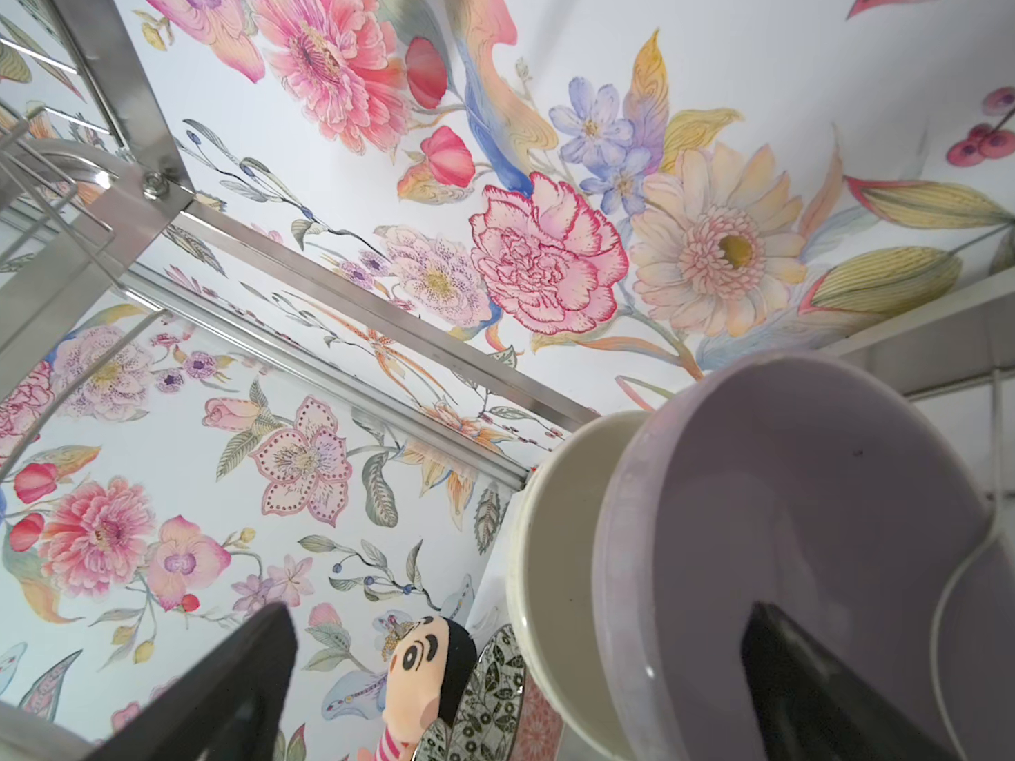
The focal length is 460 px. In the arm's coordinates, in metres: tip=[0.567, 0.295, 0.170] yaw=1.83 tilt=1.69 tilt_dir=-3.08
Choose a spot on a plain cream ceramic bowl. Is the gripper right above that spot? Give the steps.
Plain cream ceramic bowl: pixel (552, 543)
Where the gripper would land: (608, 678)
Offset right in the image: about -0.013 m
Offset up in the image: about 0.063 m
Image right, in the arm's axes = (cos(yaw), sin(yaw)) = (cos(1.83), sin(1.83)) = (-0.256, 0.967)
Image up, in the arm's axes = (-sin(yaw), cos(yaw)) = (-0.967, -0.256)
Move = offset right * image right + offset up * image up = -0.013 * (-0.256, 0.967) + 0.063 * (-0.967, -0.256) = (-0.058, -0.029) m
Target = tip + move = (0.567, 0.295) + (-0.058, -0.029) = (0.509, 0.266) m
Length of the move = sqrt((-0.058)^2 + (-0.029)^2) = 0.065 m
Lined up (within 0.02 m)? 0.065 >= 0.02, so no
